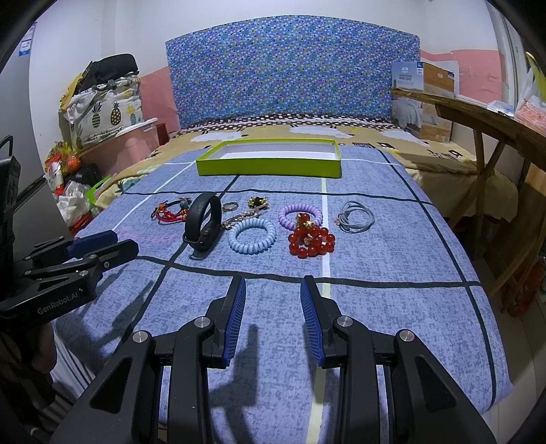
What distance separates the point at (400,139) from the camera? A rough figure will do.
0.91 metres
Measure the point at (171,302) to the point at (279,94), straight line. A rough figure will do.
1.54 metres
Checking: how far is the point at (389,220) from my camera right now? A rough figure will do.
0.24 metres
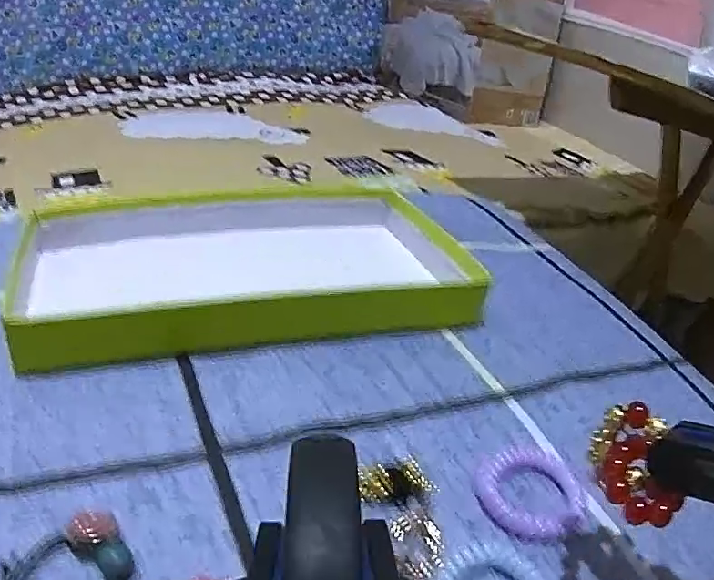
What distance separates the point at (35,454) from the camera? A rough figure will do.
0.21 metres
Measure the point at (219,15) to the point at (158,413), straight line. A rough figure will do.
1.36 metres
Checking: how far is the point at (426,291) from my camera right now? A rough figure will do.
0.32 metres
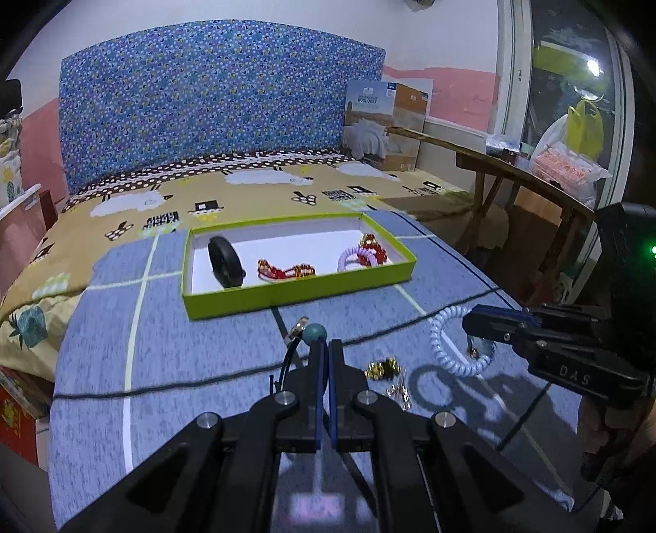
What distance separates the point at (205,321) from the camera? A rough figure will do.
0.23 metres
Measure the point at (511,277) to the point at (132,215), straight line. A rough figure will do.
1.64 metres
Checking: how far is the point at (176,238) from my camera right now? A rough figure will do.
0.36 metres
